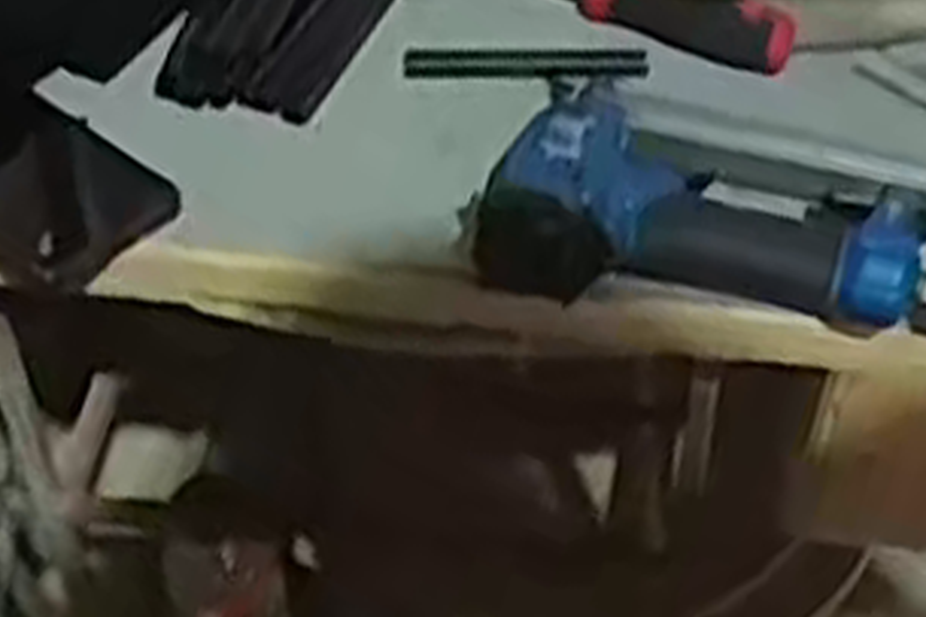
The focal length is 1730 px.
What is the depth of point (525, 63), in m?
0.792
